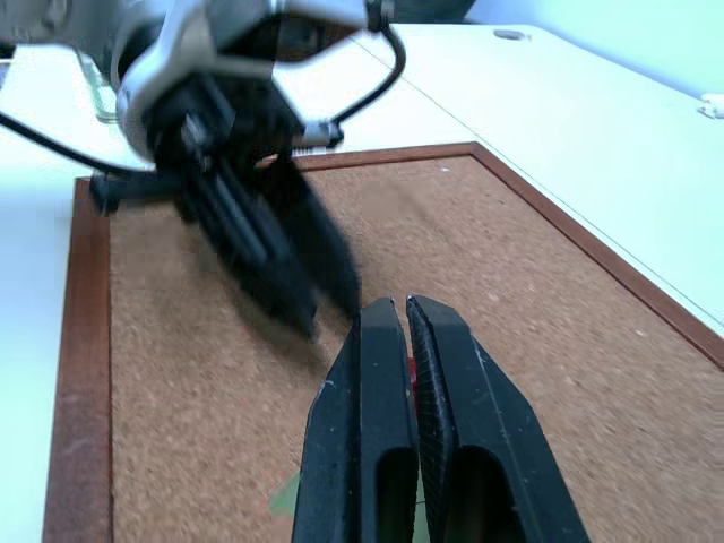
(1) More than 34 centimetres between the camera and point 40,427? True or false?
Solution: false
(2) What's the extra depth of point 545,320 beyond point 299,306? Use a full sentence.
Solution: Measured from the camera, point 545,320 sits behind point 299,306 by 6.0 centimetres.
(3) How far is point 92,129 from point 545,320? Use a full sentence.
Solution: The direct distance between point 92,129 and point 545,320 works out to 34.0 centimetres.
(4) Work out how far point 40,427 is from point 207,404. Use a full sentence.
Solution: Point 207,404 lies at a distance from point 40,427 of about 5.8 centimetres.
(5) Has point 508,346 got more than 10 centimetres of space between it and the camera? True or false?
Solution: true
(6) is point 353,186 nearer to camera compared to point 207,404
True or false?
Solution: false
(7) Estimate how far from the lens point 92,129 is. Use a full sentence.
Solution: In this image, the depth of point 92,129 is roughly 33.1 centimetres.
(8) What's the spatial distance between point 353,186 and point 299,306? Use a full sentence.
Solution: The 3D distance between point 353,186 and point 299,306 comes to 15.3 centimetres.
